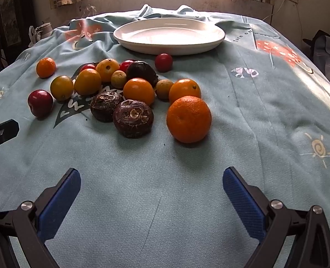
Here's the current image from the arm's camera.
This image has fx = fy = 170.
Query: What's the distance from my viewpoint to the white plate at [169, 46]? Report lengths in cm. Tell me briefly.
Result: From where the picture was taken, the white plate at [169, 46] is about 26 centimeters away.
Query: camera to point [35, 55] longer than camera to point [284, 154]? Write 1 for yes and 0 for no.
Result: 1
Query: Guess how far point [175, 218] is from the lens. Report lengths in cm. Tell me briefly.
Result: Point [175, 218] sits 12 centimeters from the camera.
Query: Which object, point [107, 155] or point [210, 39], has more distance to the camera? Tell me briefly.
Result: Ranking point [107, 155] and point [210, 39] by depth, the farther comes out as point [210, 39].
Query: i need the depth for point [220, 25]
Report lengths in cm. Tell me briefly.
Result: The range from the camera to point [220, 25] is 40 centimeters.
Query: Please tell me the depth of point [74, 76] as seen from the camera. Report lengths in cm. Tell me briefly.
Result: Seen from the camera, point [74, 76] lies at a depth of 27 centimeters.
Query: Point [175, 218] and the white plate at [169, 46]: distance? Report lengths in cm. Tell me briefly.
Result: The segment joining point [175, 218] and the white plate at [169, 46] has a length of 25 centimeters.
